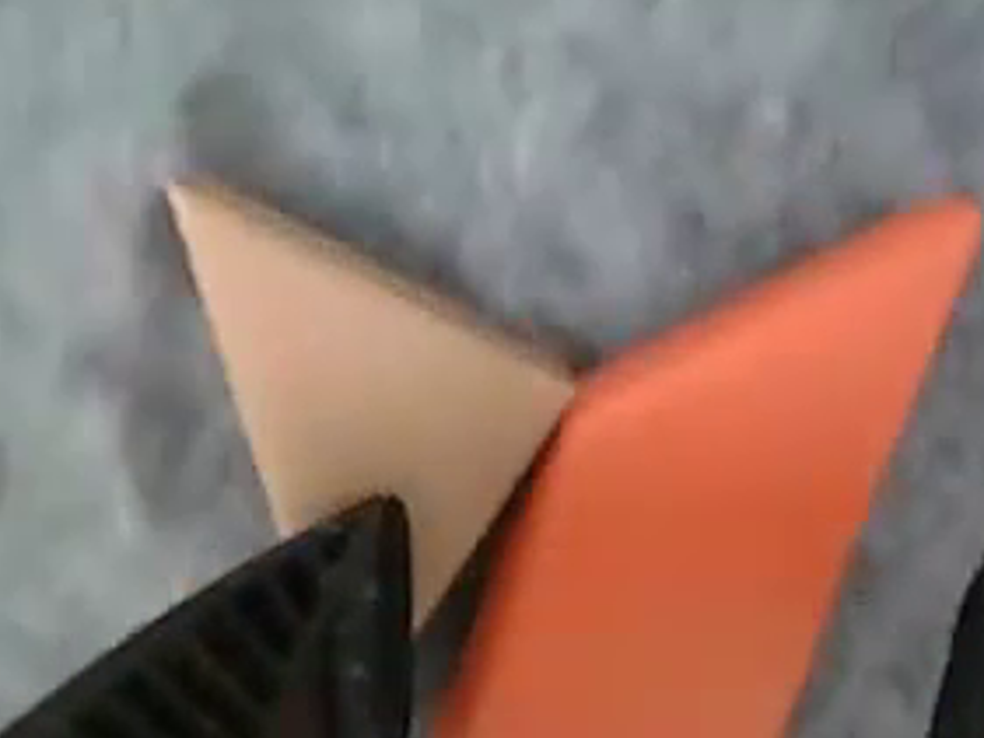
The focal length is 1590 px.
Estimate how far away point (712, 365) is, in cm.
11.9
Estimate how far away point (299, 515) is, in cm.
12.1
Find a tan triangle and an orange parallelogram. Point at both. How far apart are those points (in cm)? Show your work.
Tan triangle: at (337, 369), depth ≈ 11.8 cm
Orange parallelogram: at (670, 561), depth ≈ 12.2 cm
Offset in the image plane ≈ 2.9 cm
Depth offset = 12.2 − 11.8 = 0.4 cm
Distance = √(offset in the image plane² + depth offset²) = √(2.9² + 0.4²) = 2.9 cm
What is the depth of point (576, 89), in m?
0.123
